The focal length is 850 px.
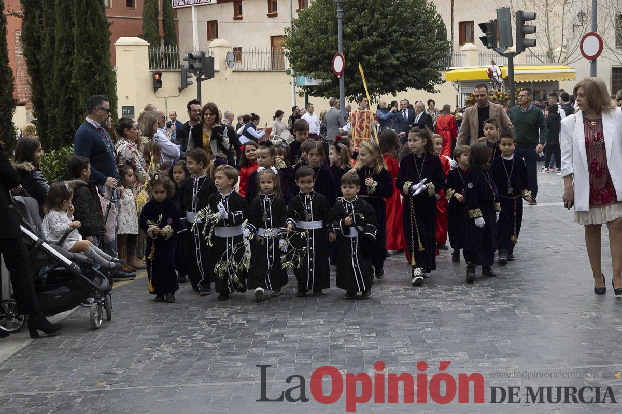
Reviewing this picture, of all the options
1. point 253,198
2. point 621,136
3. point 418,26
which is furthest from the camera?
point 418,26

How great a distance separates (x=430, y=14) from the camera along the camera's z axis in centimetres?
3253

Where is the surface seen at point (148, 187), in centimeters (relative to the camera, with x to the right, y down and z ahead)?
(-217, -27, 1134)

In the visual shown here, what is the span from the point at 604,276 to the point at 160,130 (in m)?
6.50

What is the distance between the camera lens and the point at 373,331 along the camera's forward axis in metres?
7.35

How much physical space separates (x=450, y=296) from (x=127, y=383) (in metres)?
3.77

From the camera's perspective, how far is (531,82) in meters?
34.6

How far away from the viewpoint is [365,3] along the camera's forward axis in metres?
31.0

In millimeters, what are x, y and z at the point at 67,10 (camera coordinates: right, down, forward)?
(-3844, -3109, 13359)

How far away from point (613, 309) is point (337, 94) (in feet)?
79.7

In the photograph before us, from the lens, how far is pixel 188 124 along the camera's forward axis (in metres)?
12.6

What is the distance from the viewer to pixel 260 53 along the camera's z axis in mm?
36719

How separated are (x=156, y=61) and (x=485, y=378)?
2888 centimetres

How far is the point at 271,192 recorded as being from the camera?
29.8 feet

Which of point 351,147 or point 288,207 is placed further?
point 351,147

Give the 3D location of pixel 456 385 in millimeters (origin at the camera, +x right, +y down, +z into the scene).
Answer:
(997, 1220, 5789)

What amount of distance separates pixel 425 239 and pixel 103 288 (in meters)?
3.66

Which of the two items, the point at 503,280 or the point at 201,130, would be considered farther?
the point at 201,130

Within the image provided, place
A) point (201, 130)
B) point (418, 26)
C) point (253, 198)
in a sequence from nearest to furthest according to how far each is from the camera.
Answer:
point (253, 198), point (201, 130), point (418, 26)

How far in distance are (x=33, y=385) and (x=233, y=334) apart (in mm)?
1856

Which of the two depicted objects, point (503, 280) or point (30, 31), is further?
point (30, 31)

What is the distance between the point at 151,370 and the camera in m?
6.48

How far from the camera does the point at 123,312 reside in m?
8.68
